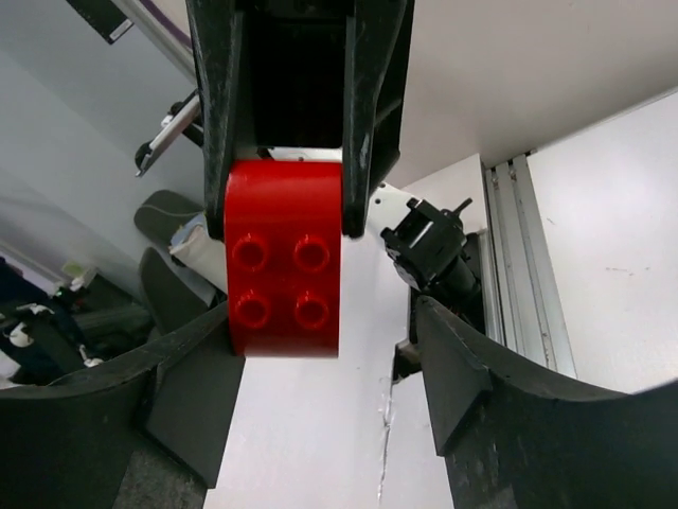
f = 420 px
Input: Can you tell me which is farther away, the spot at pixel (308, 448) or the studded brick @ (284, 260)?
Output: the spot at pixel (308, 448)
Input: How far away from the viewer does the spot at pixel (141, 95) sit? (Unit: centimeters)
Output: 221.4 cm
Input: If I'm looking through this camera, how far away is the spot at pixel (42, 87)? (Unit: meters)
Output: 2.166 m
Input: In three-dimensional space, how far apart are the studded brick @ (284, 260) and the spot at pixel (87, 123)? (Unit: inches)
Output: 107.7 in
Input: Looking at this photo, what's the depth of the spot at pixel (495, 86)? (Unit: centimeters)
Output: 64.3 cm
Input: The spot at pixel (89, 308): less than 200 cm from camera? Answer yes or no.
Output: no
